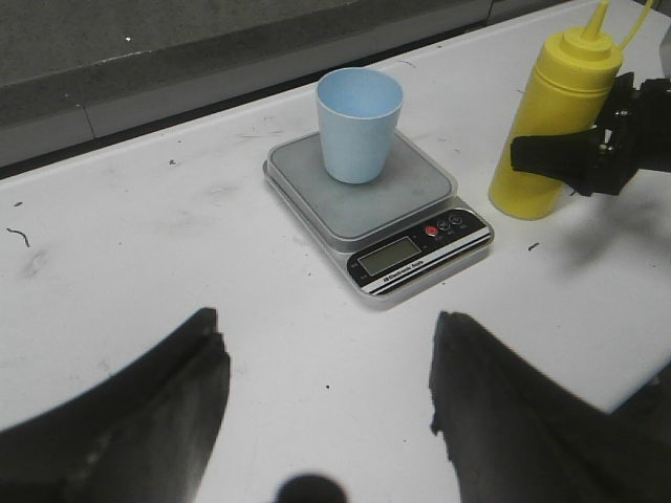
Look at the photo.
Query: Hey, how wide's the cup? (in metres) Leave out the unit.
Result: 0.064
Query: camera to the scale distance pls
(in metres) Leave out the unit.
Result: 0.458
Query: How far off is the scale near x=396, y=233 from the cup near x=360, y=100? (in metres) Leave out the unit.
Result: 0.124
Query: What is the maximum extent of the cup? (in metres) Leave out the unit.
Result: 0.100
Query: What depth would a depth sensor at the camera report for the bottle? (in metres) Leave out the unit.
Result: 0.397
